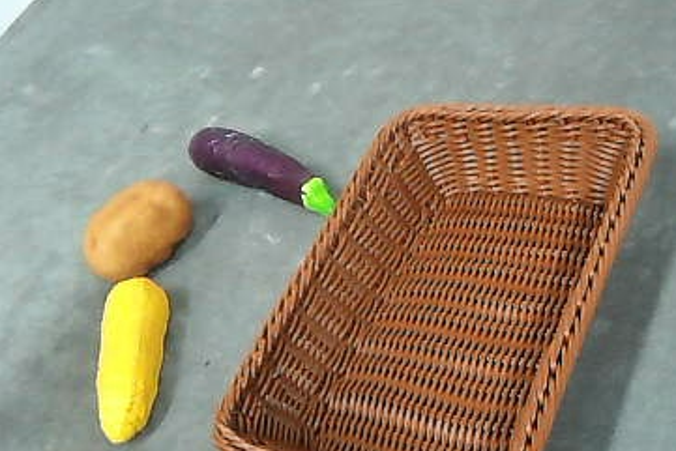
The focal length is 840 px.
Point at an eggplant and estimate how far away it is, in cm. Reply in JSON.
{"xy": [238, 158], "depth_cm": 66.5}
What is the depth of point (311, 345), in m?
0.528
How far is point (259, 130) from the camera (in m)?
0.740
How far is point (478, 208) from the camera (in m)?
0.588
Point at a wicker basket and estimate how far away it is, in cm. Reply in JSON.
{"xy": [416, 349], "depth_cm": 53.3}
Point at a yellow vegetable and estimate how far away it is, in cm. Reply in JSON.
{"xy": [137, 304], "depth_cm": 60.0}
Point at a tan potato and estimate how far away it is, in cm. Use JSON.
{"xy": [133, 232], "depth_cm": 63.9}
